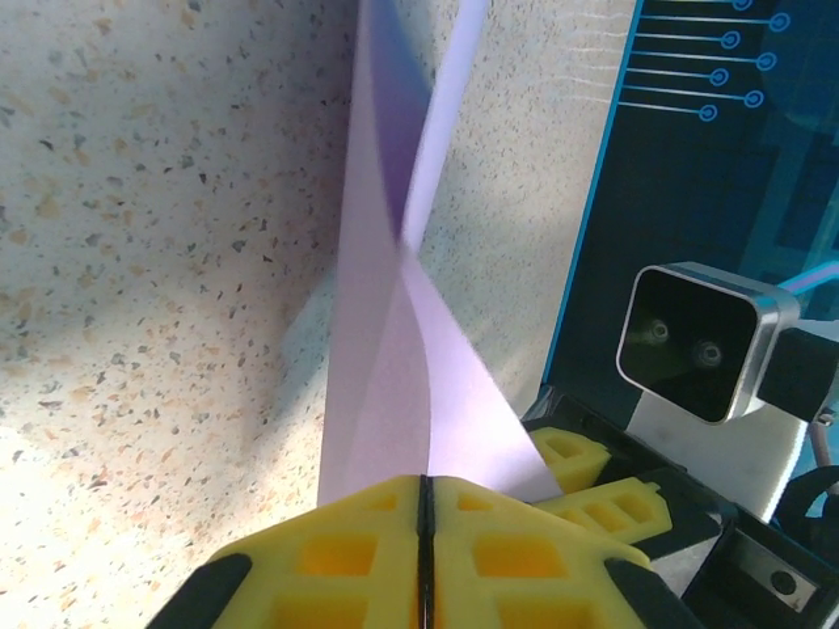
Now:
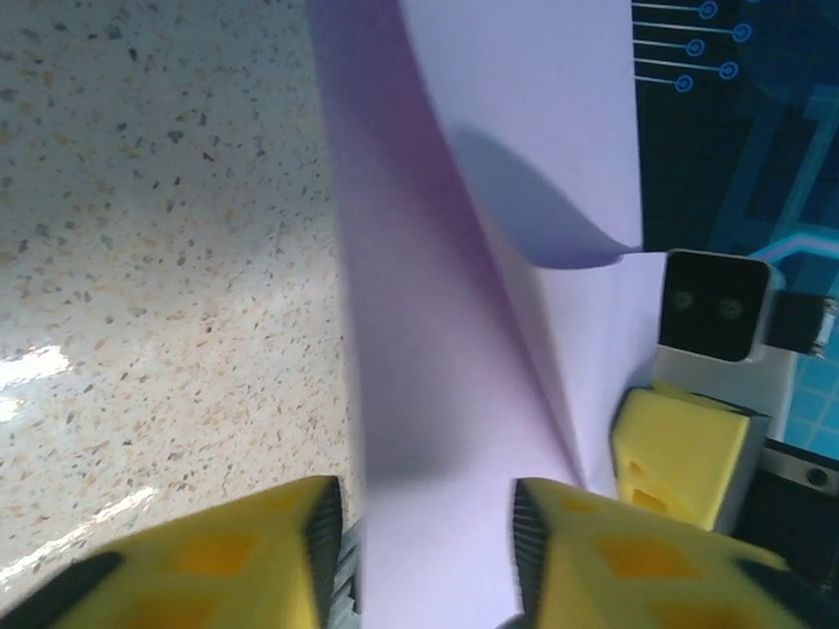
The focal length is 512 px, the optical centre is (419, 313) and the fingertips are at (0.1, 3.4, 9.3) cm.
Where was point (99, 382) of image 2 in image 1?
[165, 491]
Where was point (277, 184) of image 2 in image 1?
[329, 271]
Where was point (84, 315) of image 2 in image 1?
[153, 430]
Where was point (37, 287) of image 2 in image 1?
[112, 413]
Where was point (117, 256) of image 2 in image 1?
[184, 369]
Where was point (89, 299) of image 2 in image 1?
[158, 415]
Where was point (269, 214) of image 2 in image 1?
[321, 301]
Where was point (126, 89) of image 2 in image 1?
[196, 212]
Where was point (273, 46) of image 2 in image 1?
[328, 143]
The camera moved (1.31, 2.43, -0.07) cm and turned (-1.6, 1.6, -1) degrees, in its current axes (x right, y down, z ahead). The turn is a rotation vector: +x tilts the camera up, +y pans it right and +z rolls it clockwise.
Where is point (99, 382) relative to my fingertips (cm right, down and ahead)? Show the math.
Same point in image 1: (165, 491)
Lens distortion: small
With the camera's turn undone = (165, 491) rotated by (1.6, -1.6, 1) degrees = (146, 473)
Shift in y = 473 - 382 = 91 px
Pixels from centre = 473 - 313 = 160 px
Depth = (focal length · move down - pixels from centre · move ahead) / shift = (512 · 2.43 - 160 · (-0.07)) / 91 = (1244.16 - (-11.2)) / 91 = 1255.36 / 91 = 13.8 cm
Right of the camera = (x - centre x) · depth / focal length = (99 - 419) · 13.8 / 512 = -8.6 cm
Down from the camera = (y - centre y) · depth / focal length = (382 - 313) · 13.8 / 512 = 1.9 cm
Offset = (right, down, depth) - fingertips = (-8.6, 1.9, 13.8) - (0.1, 3.4, 9.3) = (-8.7, -1.5, 4.5) cm
Would closing now pinch that exact spot? no
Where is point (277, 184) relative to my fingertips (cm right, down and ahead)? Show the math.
Same point in image 1: (329, 271)
Lens distortion: small
With the camera's turn undone = (329, 271) rotated by (1.6, -1.6, 1) degrees = (315, 255)
Shift in y = 255 - 184 = 71 px
Pixels from centre = 255 - 313 = -58 px
Depth = (focal length · move down - pixels from centre · move ahead) / shift = (512 · 2.43 - (-58) · (-0.07)) / 71 = (1244.16 - 4.06) / 71 = 1240.1 / 71 = 17.5 cm
Right of the camera = (x - centre x) · depth / focal length = (277 - 419) · 17.5 / 512 = -4.9 cm
Down from the camera = (y - centre y) · depth / focal length = (184 - 313) · 17.5 / 512 = -4.4 cm
Offset = (right, down, depth) - fingertips = (-4.9, -4.4, 17.5) - (0.1, 3.4, 9.3) = (-5.0, -7.8, 8.2) cm
Would closing now pinch that exact spot? no
